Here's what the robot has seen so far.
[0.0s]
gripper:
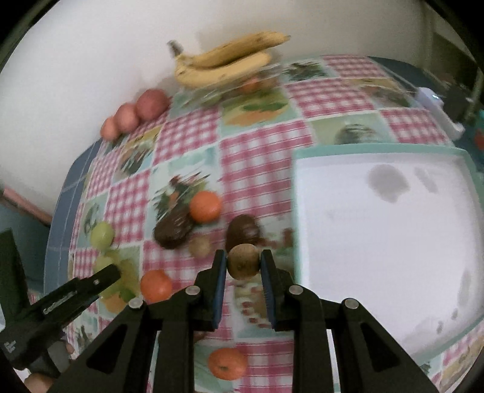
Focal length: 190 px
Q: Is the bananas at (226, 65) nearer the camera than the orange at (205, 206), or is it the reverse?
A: orange
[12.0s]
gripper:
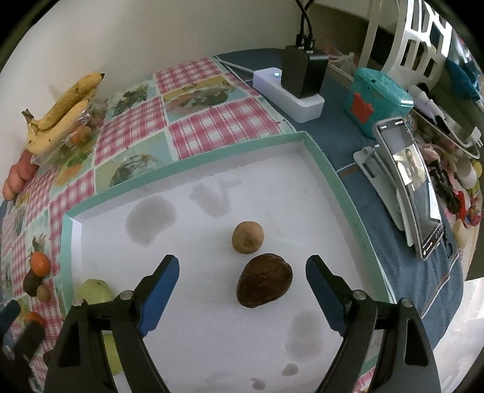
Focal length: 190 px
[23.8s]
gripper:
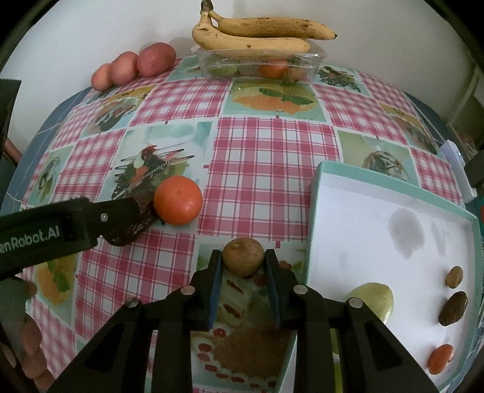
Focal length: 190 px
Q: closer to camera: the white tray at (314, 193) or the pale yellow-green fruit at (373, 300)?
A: pale yellow-green fruit
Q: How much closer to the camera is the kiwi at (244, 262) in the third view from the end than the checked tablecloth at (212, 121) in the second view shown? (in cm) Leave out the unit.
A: 9.6
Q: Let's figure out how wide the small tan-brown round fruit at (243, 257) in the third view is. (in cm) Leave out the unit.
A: 2.4
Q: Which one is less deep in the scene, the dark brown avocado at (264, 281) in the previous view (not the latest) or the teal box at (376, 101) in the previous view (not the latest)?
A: dark brown avocado
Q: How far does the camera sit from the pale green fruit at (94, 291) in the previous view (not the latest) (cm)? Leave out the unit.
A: 11.0
